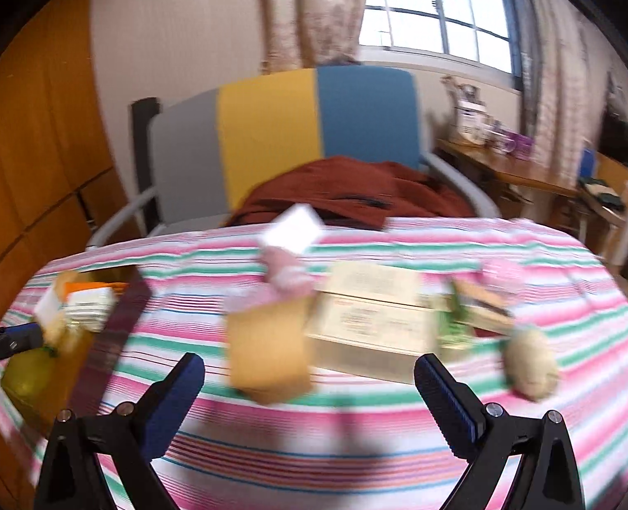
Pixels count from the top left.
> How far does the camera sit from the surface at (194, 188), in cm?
Roughly 96.0 cm from the viewpoint.
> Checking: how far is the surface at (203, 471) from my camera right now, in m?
0.133 m, roughly.
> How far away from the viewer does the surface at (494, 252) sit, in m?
That's 0.334 m.
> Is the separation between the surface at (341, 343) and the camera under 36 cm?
yes
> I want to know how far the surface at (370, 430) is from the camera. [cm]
Estimated at 16.4 cm.
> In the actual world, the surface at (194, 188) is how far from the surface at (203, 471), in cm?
I'd say 103.2 cm.
